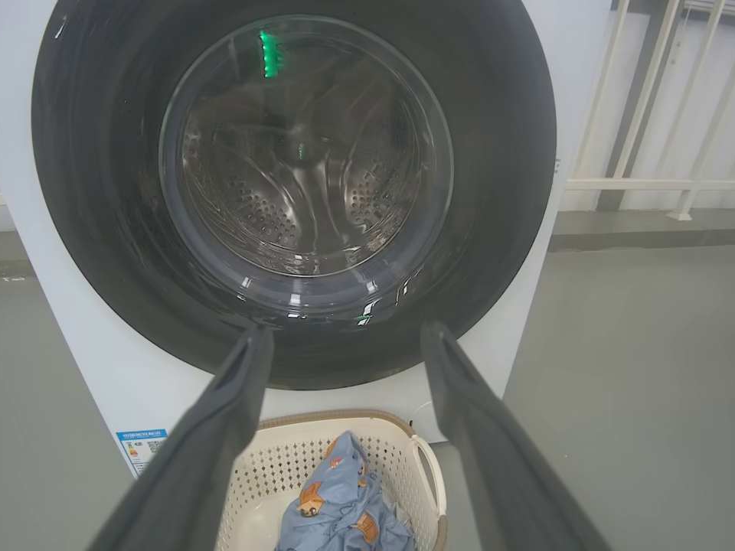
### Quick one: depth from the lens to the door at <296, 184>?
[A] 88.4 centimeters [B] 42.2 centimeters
B

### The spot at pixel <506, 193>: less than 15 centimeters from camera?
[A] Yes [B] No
B

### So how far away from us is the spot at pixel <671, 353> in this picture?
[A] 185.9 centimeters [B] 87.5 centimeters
B

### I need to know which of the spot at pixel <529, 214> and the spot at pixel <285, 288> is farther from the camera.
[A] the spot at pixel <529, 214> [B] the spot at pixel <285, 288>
B

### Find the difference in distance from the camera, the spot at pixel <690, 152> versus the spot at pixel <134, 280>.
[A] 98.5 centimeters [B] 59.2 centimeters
A

